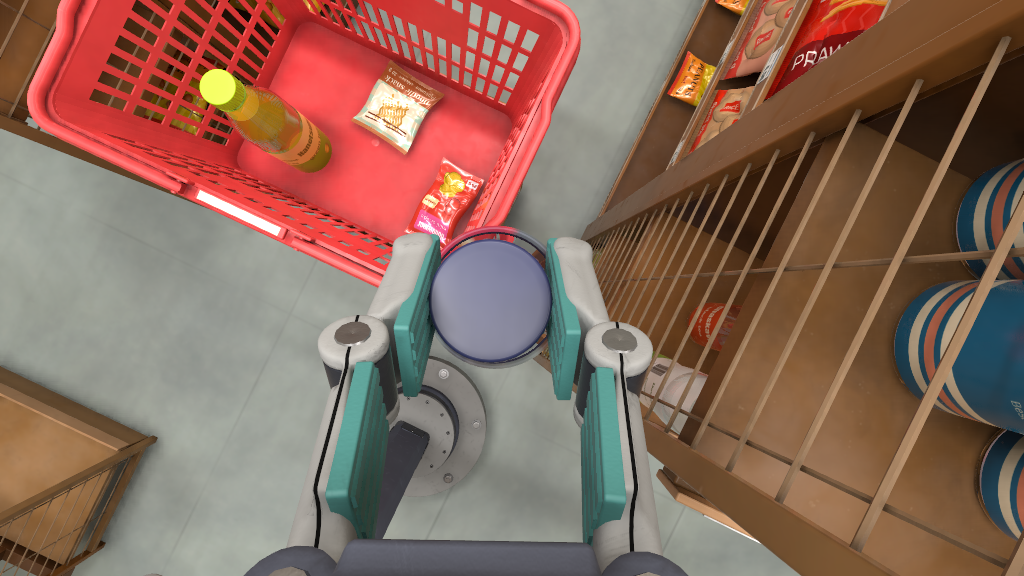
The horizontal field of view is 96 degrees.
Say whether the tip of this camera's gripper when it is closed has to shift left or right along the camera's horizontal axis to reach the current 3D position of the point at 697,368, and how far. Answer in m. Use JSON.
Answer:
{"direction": "right", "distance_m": 0.124}

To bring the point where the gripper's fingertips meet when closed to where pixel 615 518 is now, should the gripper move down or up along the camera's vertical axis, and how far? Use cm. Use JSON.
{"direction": "down", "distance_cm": 3.6}

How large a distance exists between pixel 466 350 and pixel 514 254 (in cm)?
2.9

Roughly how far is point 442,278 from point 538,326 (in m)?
0.03

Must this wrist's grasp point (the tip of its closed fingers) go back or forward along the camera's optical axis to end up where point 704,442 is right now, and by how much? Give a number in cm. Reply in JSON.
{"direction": "forward", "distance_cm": 14.2}

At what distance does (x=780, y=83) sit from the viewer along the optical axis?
564 mm

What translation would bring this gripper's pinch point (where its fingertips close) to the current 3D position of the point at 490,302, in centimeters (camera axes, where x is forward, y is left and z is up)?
(-1.1, 0.0, -0.2)

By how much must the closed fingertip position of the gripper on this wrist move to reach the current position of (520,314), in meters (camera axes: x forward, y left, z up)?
(-0.011, -0.008, -0.005)

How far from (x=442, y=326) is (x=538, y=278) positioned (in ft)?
0.10

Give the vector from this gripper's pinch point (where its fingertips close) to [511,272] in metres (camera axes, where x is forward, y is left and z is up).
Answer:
(-0.011, -0.006, 0.006)

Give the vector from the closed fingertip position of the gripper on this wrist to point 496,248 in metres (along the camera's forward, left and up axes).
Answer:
(-0.011, -0.002, 0.013)

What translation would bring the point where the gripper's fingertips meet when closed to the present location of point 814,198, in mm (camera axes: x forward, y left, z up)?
(122, -175, 52)

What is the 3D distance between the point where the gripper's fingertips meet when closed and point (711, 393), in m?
0.21

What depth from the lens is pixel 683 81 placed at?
3.658 ft

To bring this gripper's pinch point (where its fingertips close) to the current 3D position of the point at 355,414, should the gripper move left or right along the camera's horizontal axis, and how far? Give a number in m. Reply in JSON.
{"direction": "left", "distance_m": 0.023}

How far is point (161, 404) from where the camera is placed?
1.22 meters

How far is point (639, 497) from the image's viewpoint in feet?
0.26

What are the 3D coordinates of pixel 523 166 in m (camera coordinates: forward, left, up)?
(0.475, -0.012, 0.125)

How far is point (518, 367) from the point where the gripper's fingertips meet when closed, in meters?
1.12

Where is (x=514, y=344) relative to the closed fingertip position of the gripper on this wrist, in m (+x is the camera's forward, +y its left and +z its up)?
(-0.011, -0.007, -0.013)
